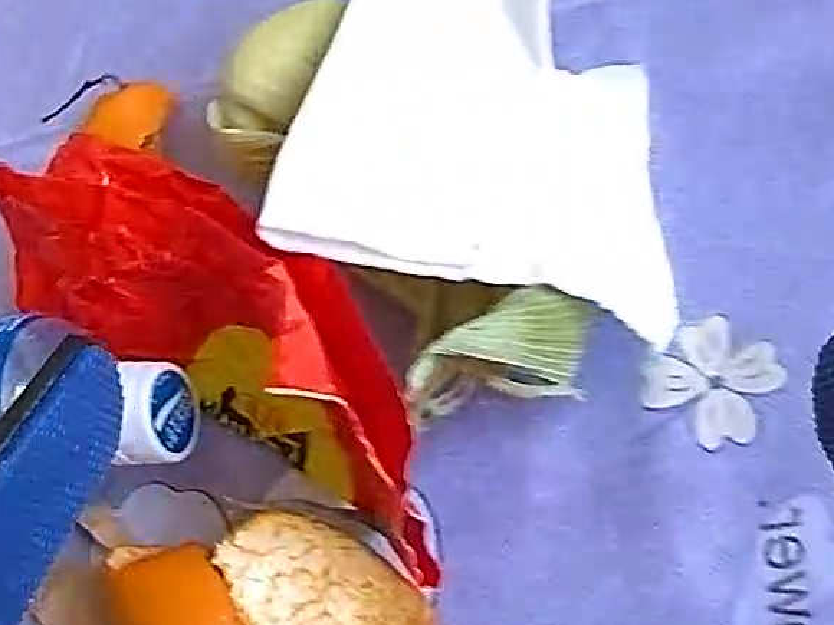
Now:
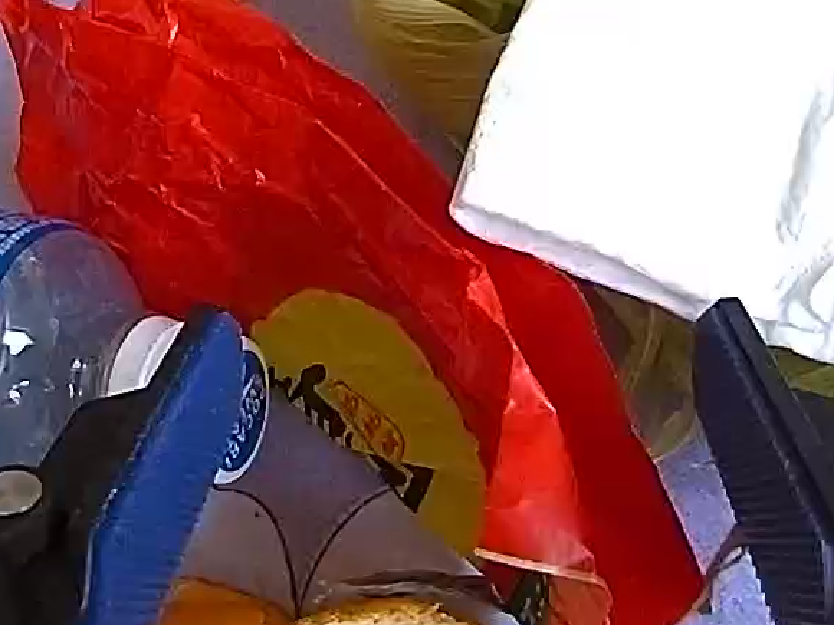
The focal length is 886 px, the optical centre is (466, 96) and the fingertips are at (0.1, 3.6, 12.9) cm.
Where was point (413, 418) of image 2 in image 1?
[286, 401]
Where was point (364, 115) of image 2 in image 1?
[221, 202]
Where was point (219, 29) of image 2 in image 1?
[133, 171]
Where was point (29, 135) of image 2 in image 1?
[22, 272]
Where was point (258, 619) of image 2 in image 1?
[199, 553]
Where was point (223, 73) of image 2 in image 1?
[136, 195]
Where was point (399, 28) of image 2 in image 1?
[244, 152]
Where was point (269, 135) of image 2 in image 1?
[169, 227]
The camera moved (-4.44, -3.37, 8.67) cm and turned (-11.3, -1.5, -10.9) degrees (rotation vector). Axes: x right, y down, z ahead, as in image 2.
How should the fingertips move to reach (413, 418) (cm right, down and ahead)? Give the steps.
Match in image 1: (286, 401)
Lens distortion: significant, but it mostly cancels in the depth
With the camera's turn undone = (286, 401) rotated by (11.3, 1.5, 10.9) degrees = (281, 181)
Disparity in y = 181 − 418 = -237 px
Pixels from centre = 181 − 96 = 85 px
Depth = (focal length × move down − pixels from centre × move ahead) ÷ disparity = (886 × (-3.37) − 85 × 8.67) ÷ (-237) = (-2985.82 − 736.95) ÷ (-237) = -3722.77 ÷ (-237) = 15.7 cm
Right of the camera ≈ -1.0 cm
Down from the camera ≈ 6.0 cm
Offset = (right, down, depth) − fingertips = (-1.0, 6.0, 15.7) − (0.1, 3.6, 12.9) = (-1.1, 2.4, 2.8) cm
Between the fingers? no
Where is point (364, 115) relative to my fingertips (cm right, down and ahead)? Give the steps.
Match in image 1: (221, 202)
Lens distortion: small
With the camera's turn undone = (221, 202) rotated by (11.3, 1.5, 10.9) degrees = (247, -18)
Disparity in y = -18 − 115 = -133 px
Pixels from centre = -18 − 96 = -114 px
Depth = (focal length × move down − pixels from centre × move ahead) ÷ disparity = (886 × (-3.37) − (-114) × 8.67) ÷ (-133) = (-2985.82 − (-988.38)) ÷ (-133) = -1997.44 ÷ (-133) = 15.0 cm
Right of the camera = (x − centre x) × depth ÷ focal length = (364 − 466) × 15.0 ÷ 886 = -1.7 cm
Down from the camera = (y − centre y) × depth ÷ focal length = (115 − 96) × 15.0 ÷ 886 = 0.3 cm
Offset = (right, down, depth) − fingertips = (-1.7, 0.3, 15.0) − (0.1, 3.6, 12.9) = (-1.8, -3.3, 2.1) cm
Between the fingers? no
